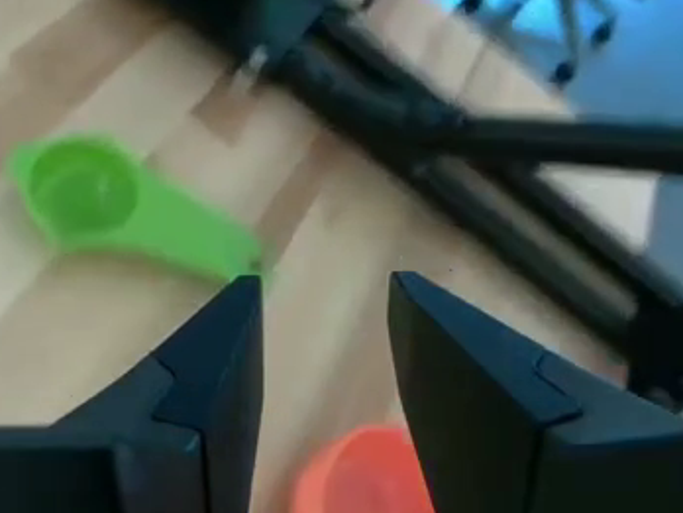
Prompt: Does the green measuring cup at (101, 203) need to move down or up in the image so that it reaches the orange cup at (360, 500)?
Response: down

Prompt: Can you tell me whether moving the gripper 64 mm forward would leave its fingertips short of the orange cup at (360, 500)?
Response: yes

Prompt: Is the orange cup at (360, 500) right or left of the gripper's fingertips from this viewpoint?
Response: right

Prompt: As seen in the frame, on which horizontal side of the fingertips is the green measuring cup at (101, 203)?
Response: left

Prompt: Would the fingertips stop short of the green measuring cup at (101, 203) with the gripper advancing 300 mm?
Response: no

